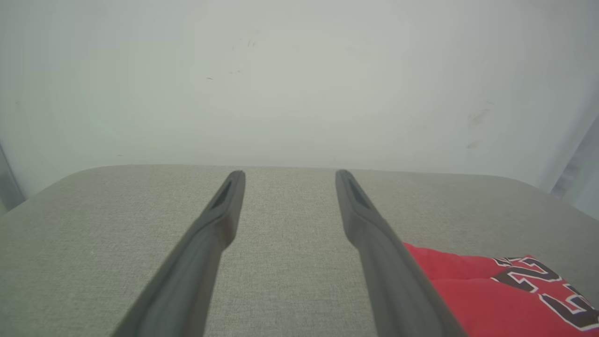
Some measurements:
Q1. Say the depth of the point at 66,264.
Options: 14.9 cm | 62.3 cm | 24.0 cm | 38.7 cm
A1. 24.0 cm

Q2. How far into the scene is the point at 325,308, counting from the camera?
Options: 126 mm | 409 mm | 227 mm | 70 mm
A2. 227 mm

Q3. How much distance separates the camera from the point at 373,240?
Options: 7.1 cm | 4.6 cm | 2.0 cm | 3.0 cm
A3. 7.1 cm

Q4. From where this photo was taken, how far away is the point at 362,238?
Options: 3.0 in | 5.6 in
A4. 3.0 in

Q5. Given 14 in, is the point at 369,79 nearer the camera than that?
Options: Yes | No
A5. No

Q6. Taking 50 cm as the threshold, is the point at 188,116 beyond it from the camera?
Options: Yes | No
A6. Yes

